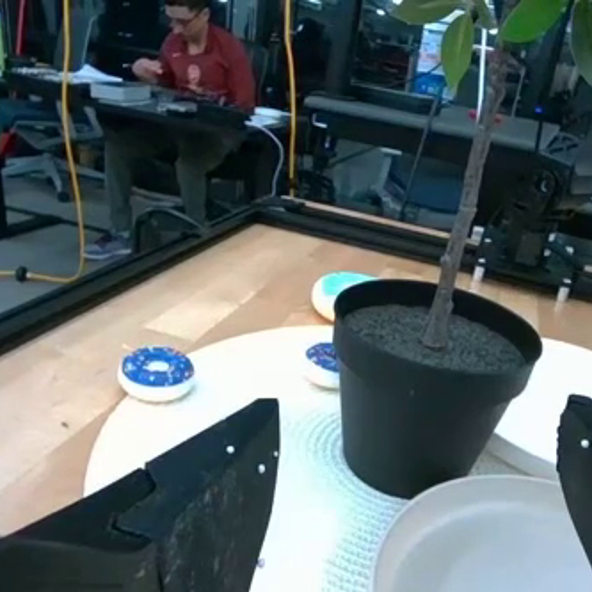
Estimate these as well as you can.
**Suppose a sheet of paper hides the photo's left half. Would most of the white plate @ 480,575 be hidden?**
no

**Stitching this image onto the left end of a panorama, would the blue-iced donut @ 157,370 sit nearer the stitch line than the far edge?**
no

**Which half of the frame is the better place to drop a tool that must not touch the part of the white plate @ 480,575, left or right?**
left

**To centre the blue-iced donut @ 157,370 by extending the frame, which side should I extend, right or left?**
left

